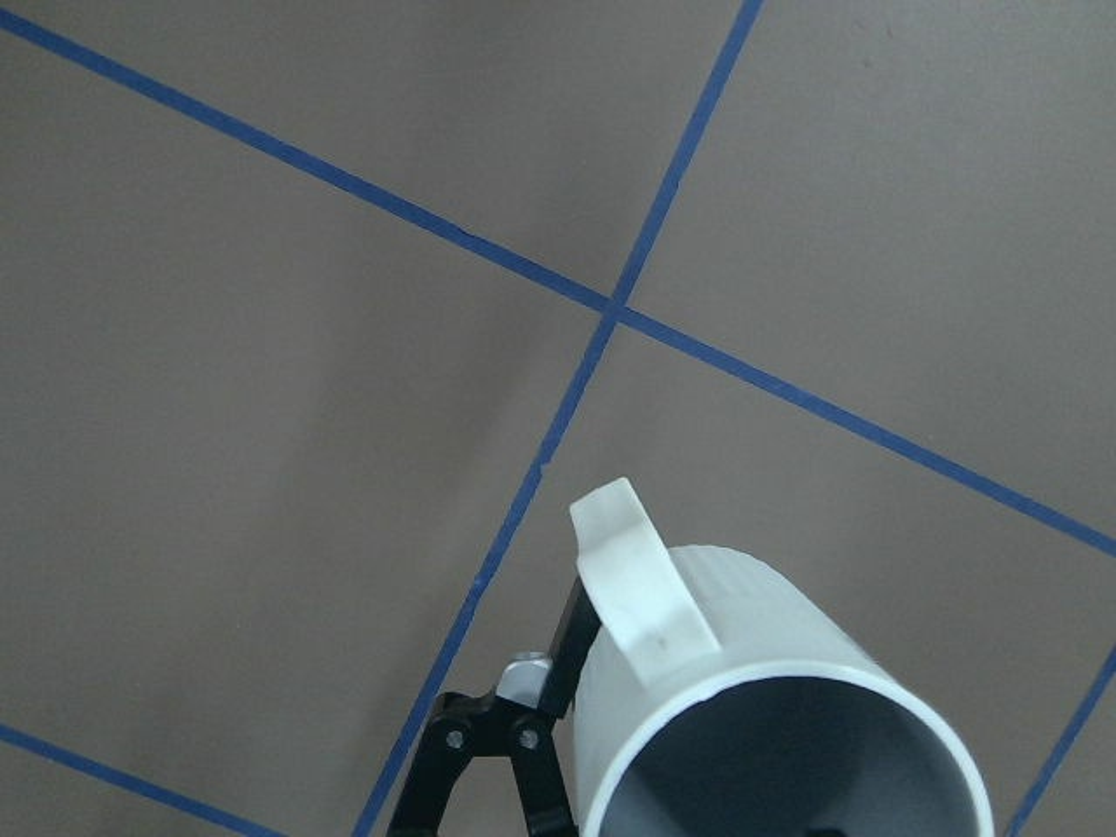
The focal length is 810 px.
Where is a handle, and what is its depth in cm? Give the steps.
Pixel: (653, 618)
Edge pixels: (594, 604), (672, 561)
Apparent span = √((672 − 594)² + (604 − 561)²) = 89 px
Actual span ≈ 2.0 cm
Depth = focal length × actual span / apparent span = 810 × 2.0 / 89 = 18.2 cm
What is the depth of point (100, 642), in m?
0.49
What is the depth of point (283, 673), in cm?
50.2
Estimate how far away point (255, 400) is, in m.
0.48
